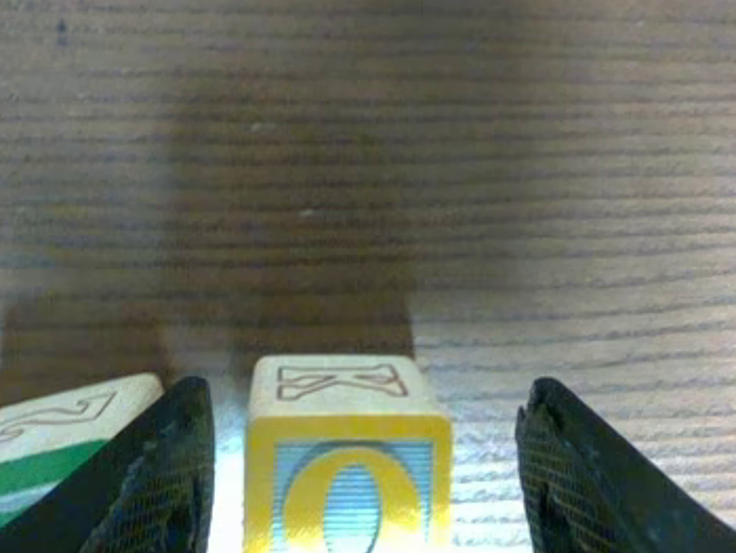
required lateral move for the green-edged cube at (19,469) - left
the green-edged cube at (19,469) vertical offset from gripper line, end-effector frame - 0.3cm down
